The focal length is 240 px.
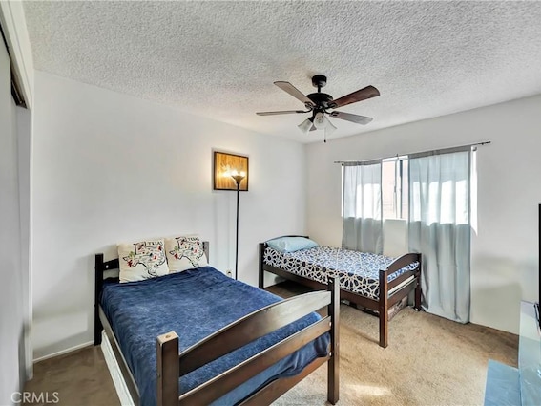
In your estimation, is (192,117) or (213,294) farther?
(192,117)

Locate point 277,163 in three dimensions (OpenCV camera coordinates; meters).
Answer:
(0.13, -0.69, 4.23)

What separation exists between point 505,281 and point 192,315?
10.6 feet

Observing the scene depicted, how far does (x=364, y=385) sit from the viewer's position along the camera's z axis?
6.18ft

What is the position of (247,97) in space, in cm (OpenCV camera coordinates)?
(-24, -114, 262)

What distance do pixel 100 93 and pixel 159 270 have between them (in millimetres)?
1935

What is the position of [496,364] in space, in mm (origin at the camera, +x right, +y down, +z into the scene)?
(1651, 1175, 1690)

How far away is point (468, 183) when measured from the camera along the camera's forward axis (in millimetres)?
2735

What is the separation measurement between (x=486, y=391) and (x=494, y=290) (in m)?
1.64

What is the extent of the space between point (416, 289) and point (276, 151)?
9.70 ft

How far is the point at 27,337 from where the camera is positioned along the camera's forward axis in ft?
6.72

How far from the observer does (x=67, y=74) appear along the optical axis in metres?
2.27

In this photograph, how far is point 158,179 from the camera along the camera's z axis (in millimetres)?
2916

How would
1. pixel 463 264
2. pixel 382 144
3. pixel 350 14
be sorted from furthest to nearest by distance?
pixel 382 144, pixel 463 264, pixel 350 14

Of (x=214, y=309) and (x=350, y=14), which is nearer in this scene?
(x=350, y=14)

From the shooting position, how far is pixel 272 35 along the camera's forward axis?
1.63m

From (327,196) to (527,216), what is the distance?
8.45 ft

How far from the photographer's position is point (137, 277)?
249 centimetres

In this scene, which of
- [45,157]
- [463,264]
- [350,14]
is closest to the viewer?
[350,14]

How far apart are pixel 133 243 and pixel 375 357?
8.97ft

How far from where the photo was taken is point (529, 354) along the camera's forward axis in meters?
1.57

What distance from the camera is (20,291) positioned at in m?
1.88

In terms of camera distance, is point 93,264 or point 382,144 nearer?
point 93,264
